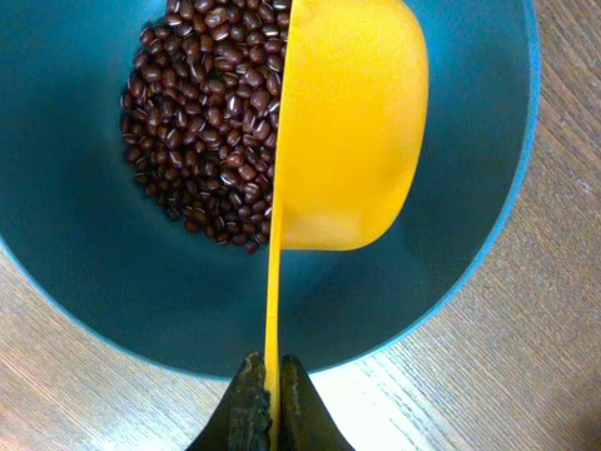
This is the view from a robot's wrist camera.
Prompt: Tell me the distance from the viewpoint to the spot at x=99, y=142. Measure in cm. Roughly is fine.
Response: 17

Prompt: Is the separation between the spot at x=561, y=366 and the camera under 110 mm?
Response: no

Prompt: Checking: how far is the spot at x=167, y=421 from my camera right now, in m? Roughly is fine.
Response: 0.27

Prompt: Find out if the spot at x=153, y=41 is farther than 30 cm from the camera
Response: no

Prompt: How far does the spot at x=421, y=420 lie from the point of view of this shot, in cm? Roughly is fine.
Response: 25

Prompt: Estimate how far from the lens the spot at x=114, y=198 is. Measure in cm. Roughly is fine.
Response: 17

